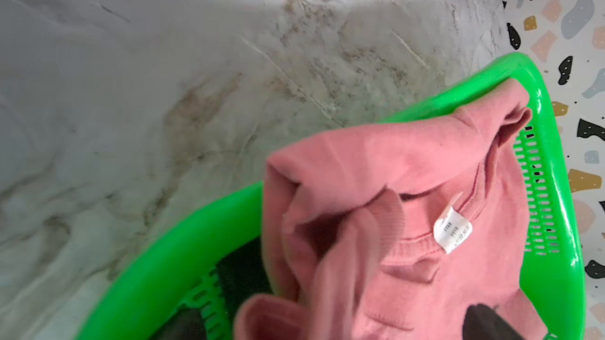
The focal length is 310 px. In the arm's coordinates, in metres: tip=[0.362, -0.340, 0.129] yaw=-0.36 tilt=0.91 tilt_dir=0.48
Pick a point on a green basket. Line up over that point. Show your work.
Green basket: at (555, 280)
Where the gripper would land: (209, 262)
Offset right in the image ~ 0.312 m
Offset up in the image ~ -0.044 m
Image right, in the arm's axes = (cos(yaw), sin(yaw)) = (cos(-0.36), sin(-0.36)) = (0.936, -0.352)
Image up, in the arm's axes = (-sin(yaw), cos(yaw)) = (0.352, 0.936)
Move = offset right * image right + offset up * image up = 0.312 * (0.936, -0.352) + (-0.044) * (0.352, 0.936) = (0.277, -0.151) m
New position = tip + move = (0.362, -0.340) + (0.277, -0.151) = (0.639, -0.491) m
Distance to move = sqrt(0.277**2 + (-0.151)**2) = 0.315 m
Lined up before the move (within 0.02 m)? 0.315 >= 0.02, so no
